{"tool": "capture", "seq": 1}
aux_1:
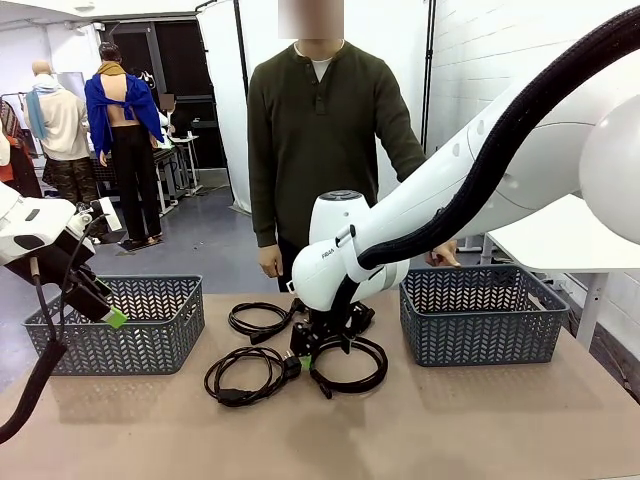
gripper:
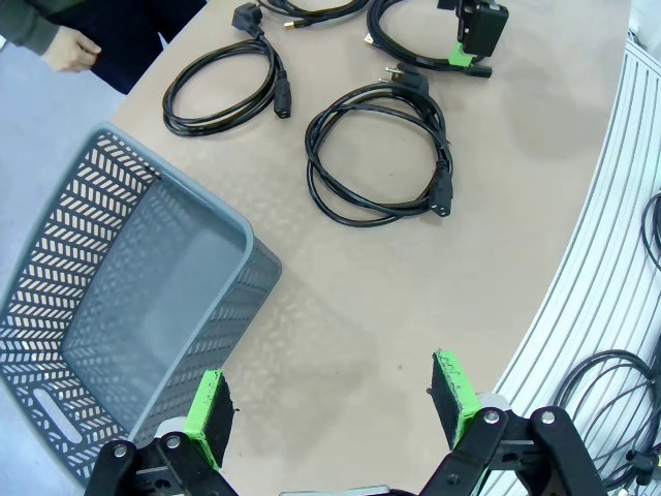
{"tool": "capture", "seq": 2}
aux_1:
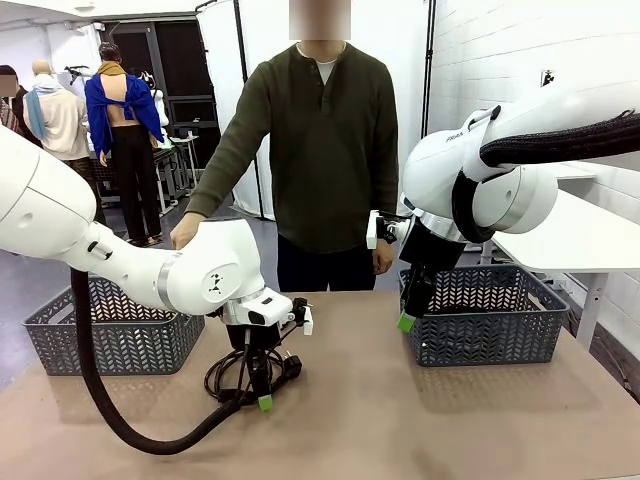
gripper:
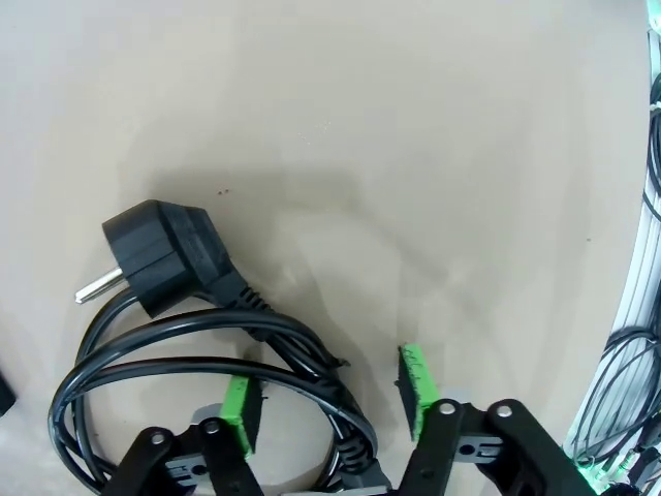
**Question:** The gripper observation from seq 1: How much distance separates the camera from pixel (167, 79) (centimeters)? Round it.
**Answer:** 45 centimeters.

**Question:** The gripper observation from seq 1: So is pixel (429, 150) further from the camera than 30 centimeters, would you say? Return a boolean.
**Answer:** True

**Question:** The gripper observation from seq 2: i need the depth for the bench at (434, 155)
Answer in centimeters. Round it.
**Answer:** 14 centimeters.

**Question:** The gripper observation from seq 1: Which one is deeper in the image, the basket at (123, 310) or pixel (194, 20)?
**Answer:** Pixel (194, 20).

